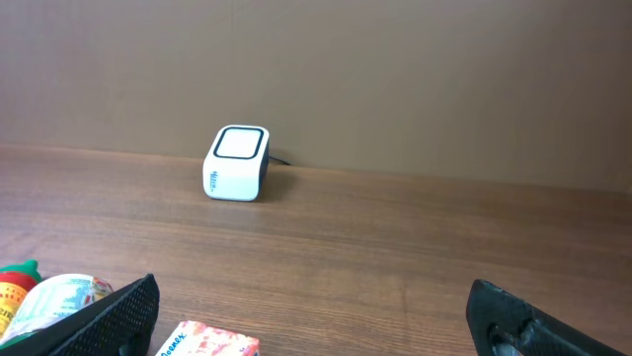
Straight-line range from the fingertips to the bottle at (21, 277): 33.8 centimeters.
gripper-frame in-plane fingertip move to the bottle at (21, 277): 26.9 centimeters to the left; 13.4 centimeters down.
